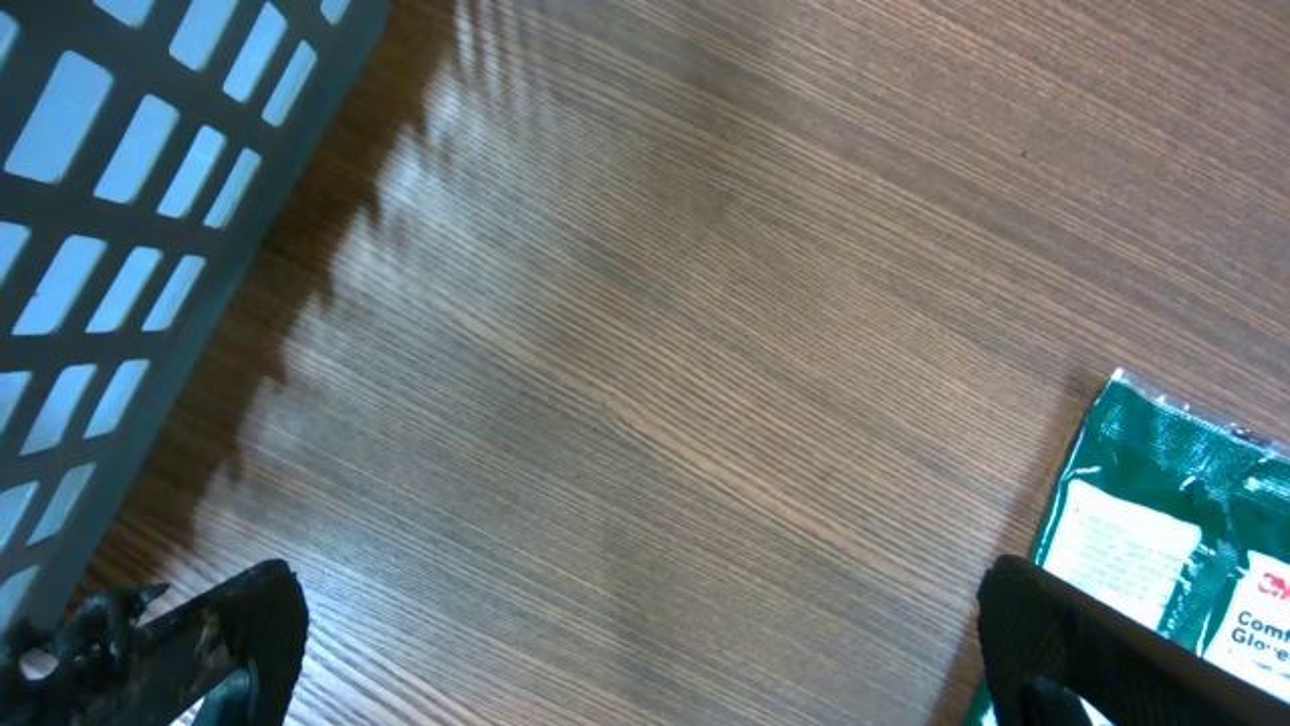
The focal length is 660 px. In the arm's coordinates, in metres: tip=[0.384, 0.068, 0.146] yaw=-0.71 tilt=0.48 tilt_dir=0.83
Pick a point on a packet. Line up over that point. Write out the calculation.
Packet: pixel (1162, 537)
Where the gripper would land: (638, 460)
Offset right in the image ≈ 0.201 m
Offset up in the image ≈ -0.027 m
Image right, in the arm's axes = (cos(yaw), sin(yaw)) = (cos(-0.71), sin(-0.71)) = (0.758, -0.652)
Image up, in the arm's axes = (-sin(yaw), cos(yaw)) = (0.652, 0.758)
Move = offset right * image right + offset up * image up = 0.201 * (0.758, -0.652) + (-0.027) * (0.652, 0.758) = (0.135, -0.152) m
Target = tip + move = (0.384, 0.068) + (0.135, -0.152) = (0.519, -0.084) m
Length of the move = sqrt(0.135^2 + (-0.152)^2) = 0.203 m
Already lined up (within 0.02 m)? 0.203 >= 0.02, so no
